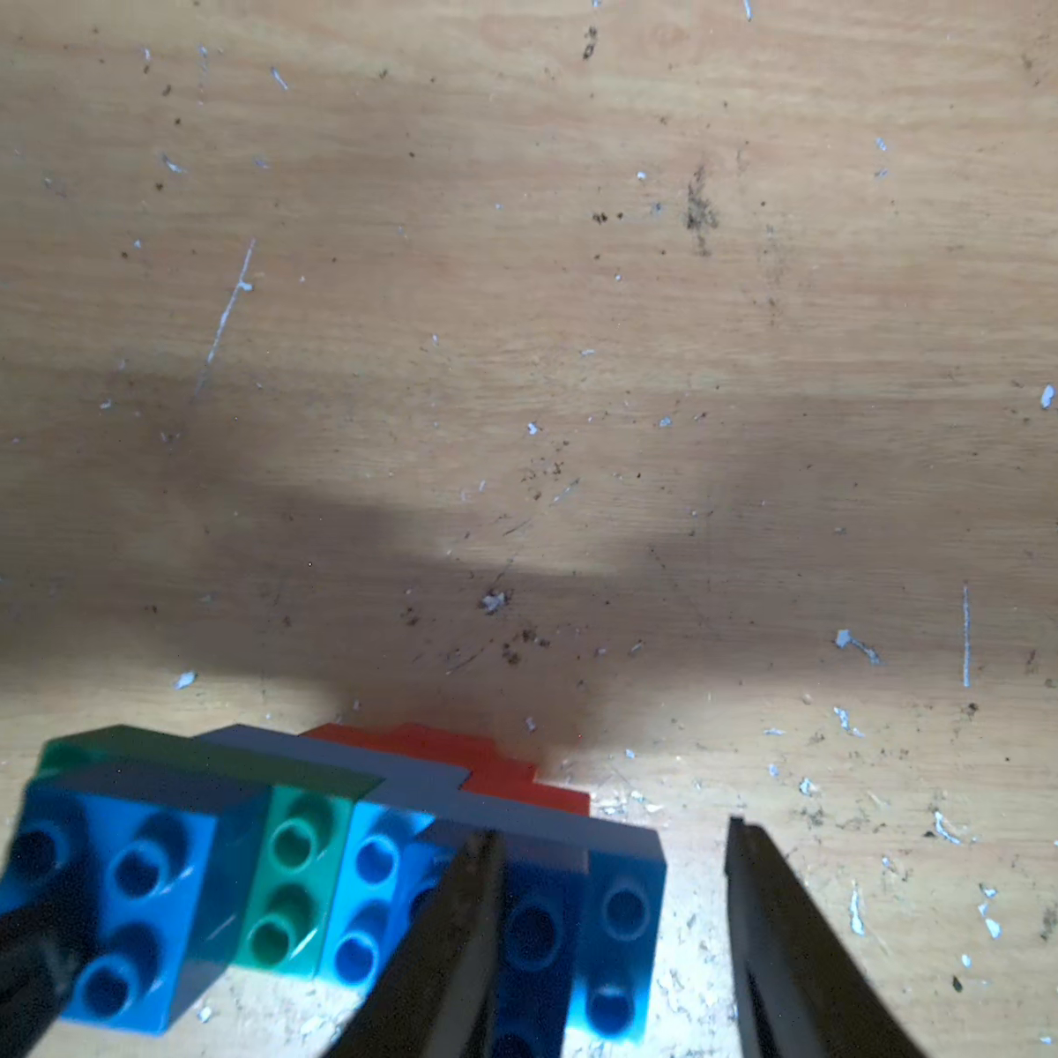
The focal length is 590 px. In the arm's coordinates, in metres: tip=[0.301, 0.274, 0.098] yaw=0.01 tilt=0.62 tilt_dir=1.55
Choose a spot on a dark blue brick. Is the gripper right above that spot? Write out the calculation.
Dark blue brick: at (540, 926)
Spot straight below the gripper: (594, 748)
Gap right in the image ≈ -0.010 m
Gap up in the image ≈ -0.008 m
Image right, in the arm's axes = (cos(yaw), sin(yaw)) = (cos(0.01), sin(0.01)) = (1.000, 0.010)
Image up, in the arm's axes = (-sin(yaw), cos(yaw)) = (-0.010, 1.000)
Move = gap right · image right + gap up · image up = -0.010 · (1.000, 0.010) + (-0.008) · (-0.010, 1.000) = (-0.010, -0.008) m
Target = tip + move = (0.301, 0.274) + (-0.010, -0.008) = (0.291, 0.266) m
Length of the move = √((-0.010)² + (-0.008)²) = 0.013 m
Lined up (within 0.02 m)? 0.013 < 0.02, so yes
